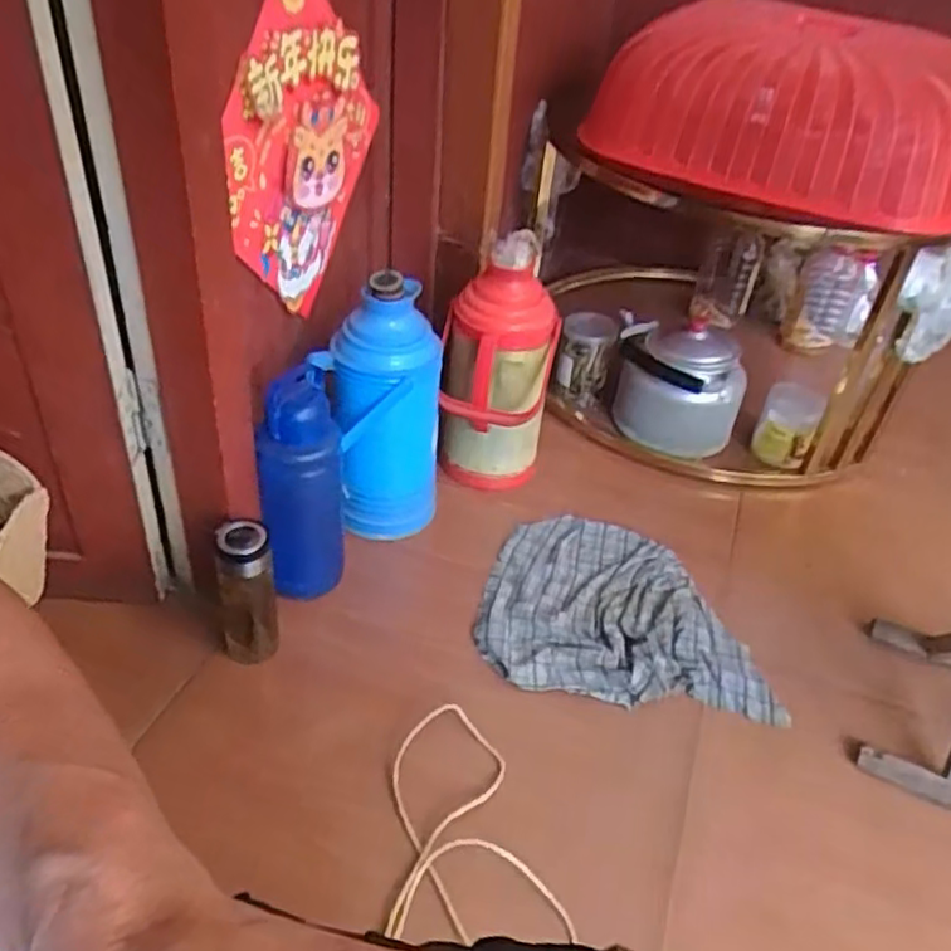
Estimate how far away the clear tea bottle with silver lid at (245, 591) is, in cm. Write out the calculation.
Edge pixels: (240, 518), (254, 664)
Real size ≈ 17.1 cm
Apparent size = √((254 - 240)² + (664 - 518)²) = 147 px
Focal length ≈ 820 px
Depth = focal length × real size / apparent size = 820 × 17.1 / 147 = 95.4 cm
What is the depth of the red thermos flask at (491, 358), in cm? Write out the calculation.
Edge pixels: (526, 228), (477, 489)
Real size ≈ 38.7 cm
Apparent size = √((526 - 477)² + (489 - 228)²) = 266 px
Depth = focal length × real size / apparent size = 820 × 38.7 / 266 = 119.3 cm
